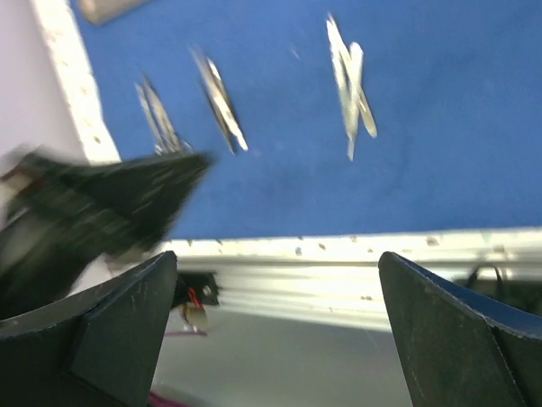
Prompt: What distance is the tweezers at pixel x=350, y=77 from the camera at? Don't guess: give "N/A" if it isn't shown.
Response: 40.0 centimetres

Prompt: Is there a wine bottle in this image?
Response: no

